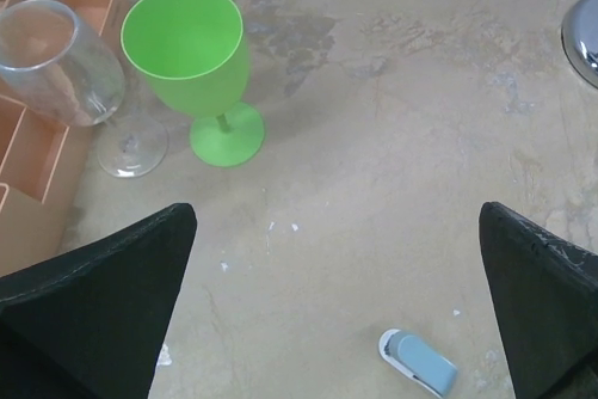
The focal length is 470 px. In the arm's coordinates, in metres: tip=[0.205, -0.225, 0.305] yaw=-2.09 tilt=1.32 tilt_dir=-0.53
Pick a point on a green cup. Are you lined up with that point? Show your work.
Green cup: pixel (184, 41)
Where the gripper would land if lowered vertically: (330, 319)
Error right in the image ~ -0.124 m
Error up in the image ~ 0.194 m
Image right, in the arm's axes = (cos(yaw), sin(yaw)) = (cos(-2.09), sin(-2.09)) = (-0.496, -0.868)
Image up, in the arm's axes = (-sin(yaw), cos(yaw)) = (0.868, -0.496)
Move = error right * image right + error up * image up = -0.124 * (-0.496, -0.868) + 0.194 * (0.868, -0.496) = (0.230, 0.011) m
Target = tip + move = (0.205, -0.225) + (0.230, 0.011) = (0.435, -0.214) m
Distance to move = sqrt(0.230**2 + 0.011**2) = 0.230 m
Lined up (within 0.02 m)? 0.230 >= 0.02, so no
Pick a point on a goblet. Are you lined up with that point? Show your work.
Goblet: pixel (67, 77)
Where the gripper would land if lowered vertically: (330, 319)
Error right in the image ~ -0.178 m
Error up in the image ~ 0.128 m
Image right, in the arm's axes = (cos(yaw), sin(yaw)) = (cos(-2.09), sin(-2.09)) = (-0.496, -0.868)
Image up, in the arm's axes = (-sin(yaw), cos(yaw)) = (0.868, -0.496)
Move = error right * image right + error up * image up = -0.178 * (-0.496, -0.868) + 0.128 * (0.868, -0.496) = (0.199, 0.091) m
Target = tip + move = (0.205, -0.225) + (0.199, 0.091) = (0.404, -0.134) m
Distance to move = sqrt(0.199**2 + 0.091**2) = 0.219 m
Lined up (within 0.02 m)? 0.219 >= 0.02, so no
